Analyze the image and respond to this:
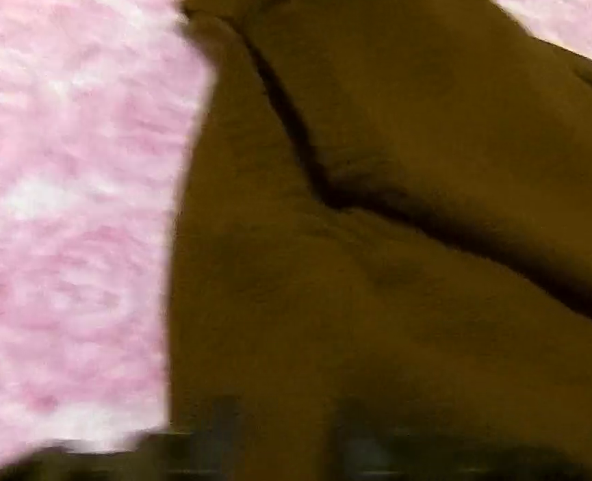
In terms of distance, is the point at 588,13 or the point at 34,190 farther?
the point at 588,13

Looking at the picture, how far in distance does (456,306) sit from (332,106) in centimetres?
9.4

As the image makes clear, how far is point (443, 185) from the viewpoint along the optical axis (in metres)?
0.191

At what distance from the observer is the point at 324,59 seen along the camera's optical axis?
21.9cm

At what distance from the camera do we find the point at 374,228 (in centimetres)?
19.5

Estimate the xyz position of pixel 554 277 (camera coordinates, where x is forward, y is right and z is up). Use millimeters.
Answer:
(182, 101, -12)

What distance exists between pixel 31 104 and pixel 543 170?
25.0 centimetres

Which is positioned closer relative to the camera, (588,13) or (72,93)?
(72,93)

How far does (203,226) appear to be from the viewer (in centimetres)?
19.5

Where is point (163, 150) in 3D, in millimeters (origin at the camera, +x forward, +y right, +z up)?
(230, -61, 42)

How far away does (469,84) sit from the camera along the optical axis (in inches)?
8.34

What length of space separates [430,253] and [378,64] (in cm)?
8.9

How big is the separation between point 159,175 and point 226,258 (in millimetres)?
62

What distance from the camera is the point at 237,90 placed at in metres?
0.223

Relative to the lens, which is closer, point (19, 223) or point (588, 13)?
point (19, 223)

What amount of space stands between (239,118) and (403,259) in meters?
0.092

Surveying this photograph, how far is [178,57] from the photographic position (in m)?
0.263

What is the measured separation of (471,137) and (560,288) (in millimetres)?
72

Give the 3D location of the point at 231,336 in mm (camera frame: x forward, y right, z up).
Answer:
(176, -22, -33)

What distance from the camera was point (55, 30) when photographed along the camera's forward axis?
0.891 ft

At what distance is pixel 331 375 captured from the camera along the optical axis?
0.162 meters
